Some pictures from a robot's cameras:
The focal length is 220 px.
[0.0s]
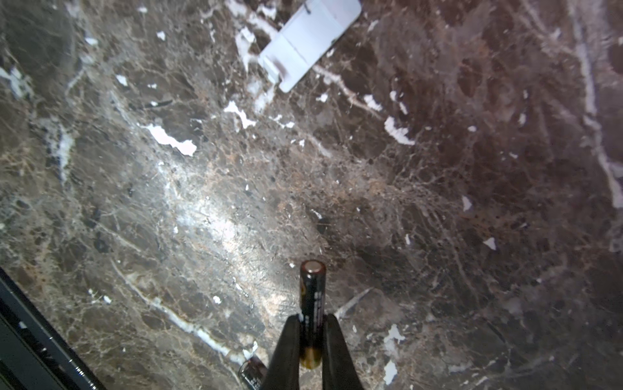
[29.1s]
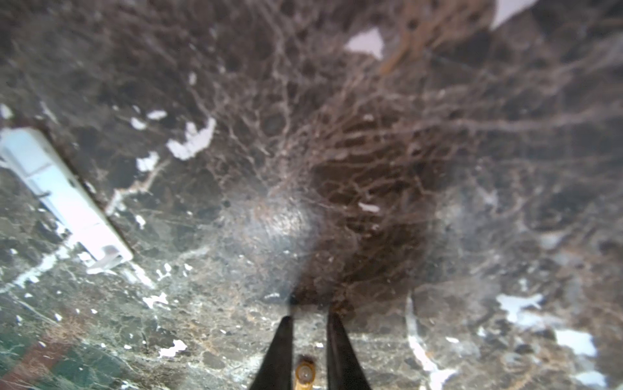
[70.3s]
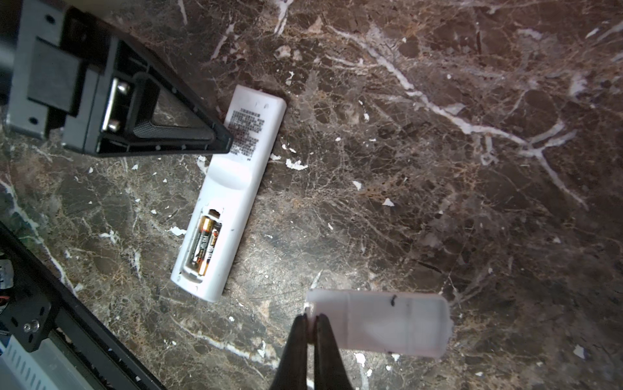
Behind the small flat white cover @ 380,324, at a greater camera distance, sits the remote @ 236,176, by 4 inches.
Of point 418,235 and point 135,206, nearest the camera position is point 418,235.
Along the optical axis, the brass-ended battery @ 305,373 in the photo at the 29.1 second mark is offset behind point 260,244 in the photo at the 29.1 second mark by 1 inch.
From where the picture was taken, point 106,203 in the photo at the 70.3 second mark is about 10 inches away.
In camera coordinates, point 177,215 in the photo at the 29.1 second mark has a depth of 3 inches.
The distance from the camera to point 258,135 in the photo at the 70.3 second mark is 7 inches.
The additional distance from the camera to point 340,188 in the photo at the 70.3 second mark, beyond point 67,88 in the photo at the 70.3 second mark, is 3 inches.
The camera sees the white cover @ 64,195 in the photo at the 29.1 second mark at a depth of 4 inches.
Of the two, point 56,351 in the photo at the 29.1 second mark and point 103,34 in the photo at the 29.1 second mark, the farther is point 56,351 in the photo at the 29.1 second mark.
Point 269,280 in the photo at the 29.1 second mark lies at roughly 4 inches from the camera.
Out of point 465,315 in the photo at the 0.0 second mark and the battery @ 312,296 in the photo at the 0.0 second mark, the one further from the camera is point 465,315 in the photo at the 0.0 second mark.
